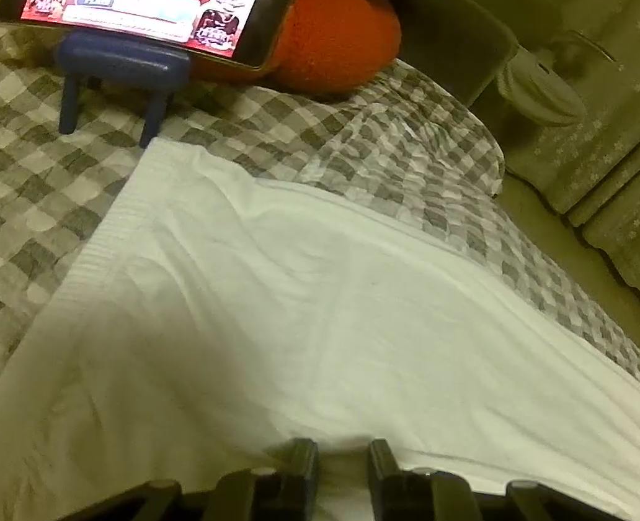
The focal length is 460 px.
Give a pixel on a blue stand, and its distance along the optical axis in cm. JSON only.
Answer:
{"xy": [122, 72], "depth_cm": 20.9}

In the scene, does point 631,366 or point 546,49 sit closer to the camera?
point 631,366

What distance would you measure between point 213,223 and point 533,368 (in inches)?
7.69

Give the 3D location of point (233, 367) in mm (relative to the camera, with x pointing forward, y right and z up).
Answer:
(167, -32, -39)

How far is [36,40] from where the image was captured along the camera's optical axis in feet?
0.85

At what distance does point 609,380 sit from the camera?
28.5 centimetres

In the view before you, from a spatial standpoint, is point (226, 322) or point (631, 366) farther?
point (631, 366)

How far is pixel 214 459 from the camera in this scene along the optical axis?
0.457 ft

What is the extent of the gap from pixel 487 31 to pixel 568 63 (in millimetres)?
1275

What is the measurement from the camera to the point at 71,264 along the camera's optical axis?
7.10 inches

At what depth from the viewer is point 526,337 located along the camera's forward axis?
0.26 meters

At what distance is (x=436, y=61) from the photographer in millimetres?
524

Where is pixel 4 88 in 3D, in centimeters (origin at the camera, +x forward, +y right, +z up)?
(22.5, -19.3, 11.6)

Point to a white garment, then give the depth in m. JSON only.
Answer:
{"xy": [283, 308], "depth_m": 0.194}

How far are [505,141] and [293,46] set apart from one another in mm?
1567

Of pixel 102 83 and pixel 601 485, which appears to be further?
pixel 102 83

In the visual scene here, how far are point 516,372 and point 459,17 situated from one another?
0.44 m

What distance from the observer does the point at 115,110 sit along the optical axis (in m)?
0.26

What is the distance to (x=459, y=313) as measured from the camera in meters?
0.24
